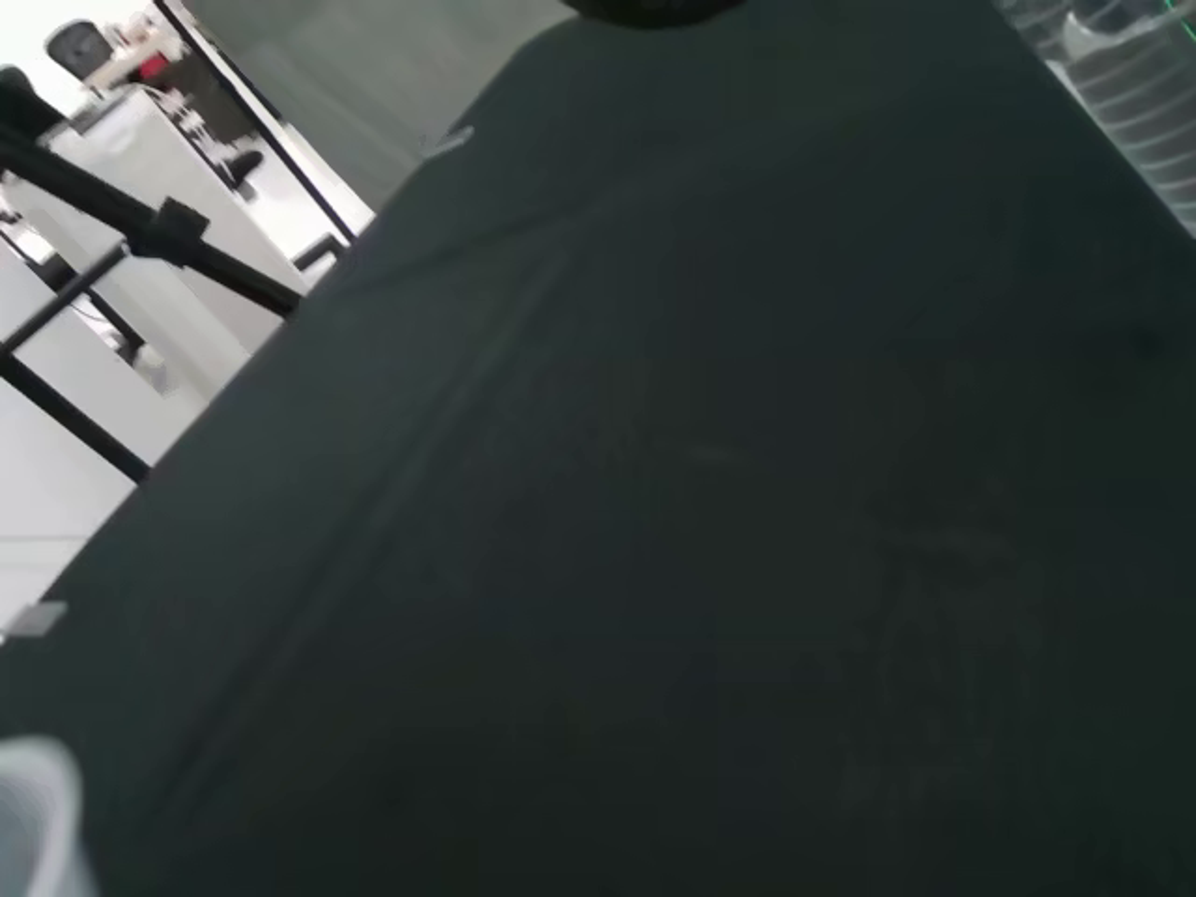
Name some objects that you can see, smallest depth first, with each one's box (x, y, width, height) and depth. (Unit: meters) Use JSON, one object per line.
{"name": "clear plastic container", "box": [0, 738, 97, 159], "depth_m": 0.383}
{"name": "black tripod", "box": [0, 125, 301, 357], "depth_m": 0.701}
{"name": "black office chair", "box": [45, 21, 69, 59], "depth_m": 6.070}

